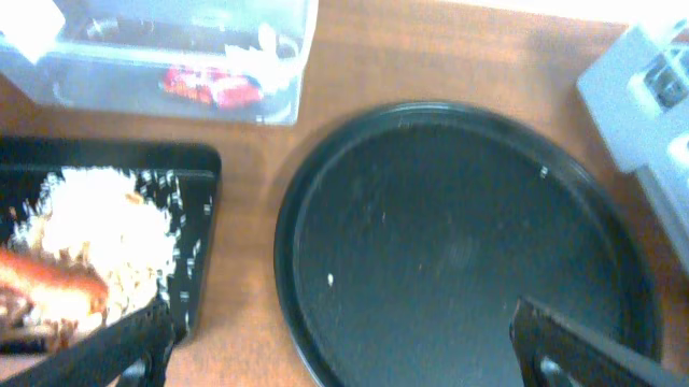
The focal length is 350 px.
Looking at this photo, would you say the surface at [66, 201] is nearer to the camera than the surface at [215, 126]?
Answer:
Yes
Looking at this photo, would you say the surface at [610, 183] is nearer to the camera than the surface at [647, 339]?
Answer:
No
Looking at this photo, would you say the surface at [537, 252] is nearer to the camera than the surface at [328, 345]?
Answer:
No
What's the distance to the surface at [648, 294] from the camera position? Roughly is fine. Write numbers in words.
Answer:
Thirty-four centimetres
